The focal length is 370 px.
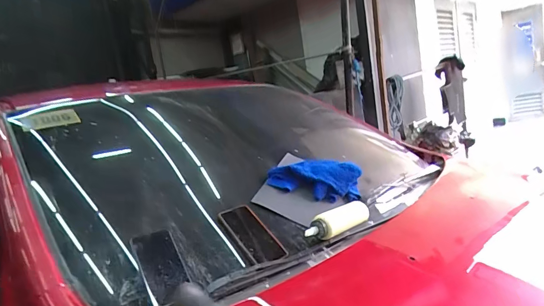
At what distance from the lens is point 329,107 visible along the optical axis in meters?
2.604

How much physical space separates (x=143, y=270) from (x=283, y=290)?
0.842 feet

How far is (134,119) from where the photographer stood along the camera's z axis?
2028 mm

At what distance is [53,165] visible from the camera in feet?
4.493

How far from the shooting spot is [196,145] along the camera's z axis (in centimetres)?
126.9

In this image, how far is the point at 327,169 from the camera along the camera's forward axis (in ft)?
3.287

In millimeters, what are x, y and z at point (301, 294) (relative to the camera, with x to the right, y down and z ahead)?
(50, 236, 613)

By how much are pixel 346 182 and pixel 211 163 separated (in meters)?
0.470

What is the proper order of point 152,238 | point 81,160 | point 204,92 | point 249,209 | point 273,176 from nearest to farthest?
point 152,238 → point 249,209 → point 273,176 → point 81,160 → point 204,92

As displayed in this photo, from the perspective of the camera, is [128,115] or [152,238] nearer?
[152,238]

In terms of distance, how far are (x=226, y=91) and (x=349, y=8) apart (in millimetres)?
1424

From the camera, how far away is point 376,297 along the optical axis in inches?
23.41

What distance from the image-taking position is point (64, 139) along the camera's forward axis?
1.051 m

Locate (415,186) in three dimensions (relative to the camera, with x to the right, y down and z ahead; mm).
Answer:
(472, 111, 1209)

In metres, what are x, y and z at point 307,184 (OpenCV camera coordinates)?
(0.094, 0.083, 0.973)

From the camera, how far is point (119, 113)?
1953mm

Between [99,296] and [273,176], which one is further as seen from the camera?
[273,176]

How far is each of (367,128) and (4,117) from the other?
208.3cm

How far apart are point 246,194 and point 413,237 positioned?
98.8cm

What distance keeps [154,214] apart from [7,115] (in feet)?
2.676

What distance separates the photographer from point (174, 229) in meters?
0.775

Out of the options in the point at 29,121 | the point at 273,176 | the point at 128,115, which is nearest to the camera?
the point at 273,176
